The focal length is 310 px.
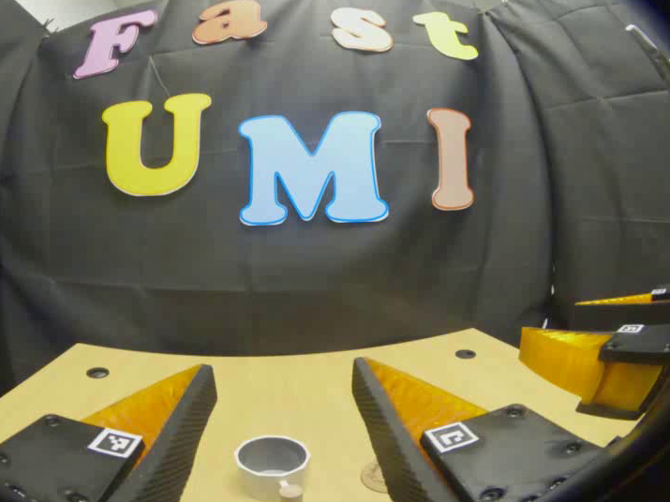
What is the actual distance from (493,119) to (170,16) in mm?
987

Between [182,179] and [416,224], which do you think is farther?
[416,224]

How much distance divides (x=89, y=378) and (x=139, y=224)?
1.347 feet

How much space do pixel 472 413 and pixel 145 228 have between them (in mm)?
691

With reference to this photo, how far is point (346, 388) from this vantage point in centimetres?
52.7

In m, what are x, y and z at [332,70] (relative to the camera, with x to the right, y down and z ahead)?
(0.013, -0.507, 0.625)

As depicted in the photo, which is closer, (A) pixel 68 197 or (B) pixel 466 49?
(A) pixel 68 197

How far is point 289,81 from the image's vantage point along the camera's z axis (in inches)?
23.90

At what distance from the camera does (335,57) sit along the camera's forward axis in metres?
0.62

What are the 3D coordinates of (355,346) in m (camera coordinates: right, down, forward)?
(0.056, 0.262, 0.691)

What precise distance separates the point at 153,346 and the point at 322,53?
0.94m

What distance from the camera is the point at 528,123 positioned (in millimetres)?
633

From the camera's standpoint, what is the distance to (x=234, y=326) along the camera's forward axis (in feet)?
2.06

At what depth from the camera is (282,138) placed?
2.026 ft

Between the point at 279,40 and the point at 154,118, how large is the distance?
1.321ft

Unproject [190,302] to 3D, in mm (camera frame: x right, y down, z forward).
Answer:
(-317, 136, 606)

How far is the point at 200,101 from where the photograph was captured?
568 millimetres

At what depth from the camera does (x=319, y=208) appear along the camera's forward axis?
65.0 cm

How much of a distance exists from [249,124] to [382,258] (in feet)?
1.52

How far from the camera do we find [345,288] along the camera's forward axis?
2.209ft
